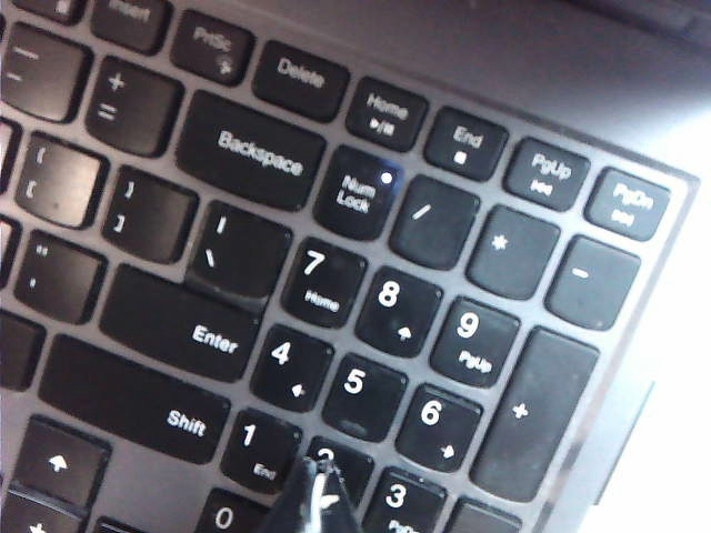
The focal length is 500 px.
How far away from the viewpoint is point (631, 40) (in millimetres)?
89

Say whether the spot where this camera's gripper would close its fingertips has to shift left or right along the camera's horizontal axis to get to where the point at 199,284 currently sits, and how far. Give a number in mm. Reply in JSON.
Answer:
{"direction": "left", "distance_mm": 23}

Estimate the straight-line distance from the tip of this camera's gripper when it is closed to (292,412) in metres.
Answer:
0.011

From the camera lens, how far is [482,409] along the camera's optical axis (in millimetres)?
99

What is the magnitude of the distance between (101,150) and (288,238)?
41 mm

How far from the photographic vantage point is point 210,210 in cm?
9.8

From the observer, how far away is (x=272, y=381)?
0.333 ft

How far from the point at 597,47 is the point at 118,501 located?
129mm

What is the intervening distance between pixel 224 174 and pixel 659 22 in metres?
0.082

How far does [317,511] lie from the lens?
82 millimetres

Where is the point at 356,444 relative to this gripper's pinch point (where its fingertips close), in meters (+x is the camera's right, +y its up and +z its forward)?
(0.008, 0.001, 0.006)

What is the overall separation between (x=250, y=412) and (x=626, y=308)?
0.248ft

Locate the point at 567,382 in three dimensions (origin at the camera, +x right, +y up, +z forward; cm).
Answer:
(3.9, -2.2, 9.7)

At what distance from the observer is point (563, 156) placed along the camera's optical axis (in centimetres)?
9.2

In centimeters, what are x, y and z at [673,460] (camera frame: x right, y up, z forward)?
(6.5, -4.1, 10.5)

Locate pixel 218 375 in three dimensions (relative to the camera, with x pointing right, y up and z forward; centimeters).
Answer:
(-2.9, -2.2, 10.3)

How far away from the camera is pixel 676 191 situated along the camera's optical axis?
92mm

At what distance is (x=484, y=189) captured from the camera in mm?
95

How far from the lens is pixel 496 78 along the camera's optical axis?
9.1 cm

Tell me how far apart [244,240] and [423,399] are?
47mm

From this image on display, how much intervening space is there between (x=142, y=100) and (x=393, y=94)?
48 mm
